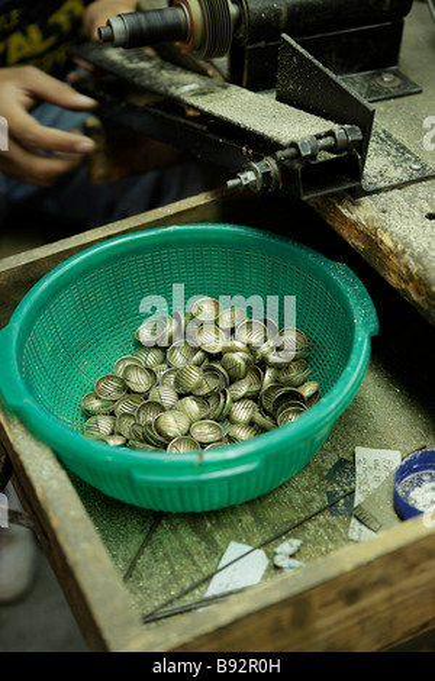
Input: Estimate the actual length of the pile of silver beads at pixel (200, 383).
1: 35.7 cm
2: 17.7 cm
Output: 2
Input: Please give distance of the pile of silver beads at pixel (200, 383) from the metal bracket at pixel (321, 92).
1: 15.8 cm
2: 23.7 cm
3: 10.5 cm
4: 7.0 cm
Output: 2
